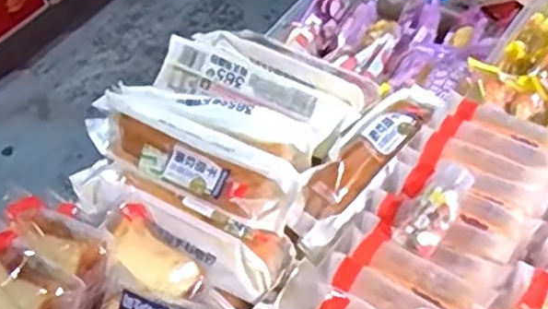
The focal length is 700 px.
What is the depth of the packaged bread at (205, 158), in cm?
74.6
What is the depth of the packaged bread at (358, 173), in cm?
73.2
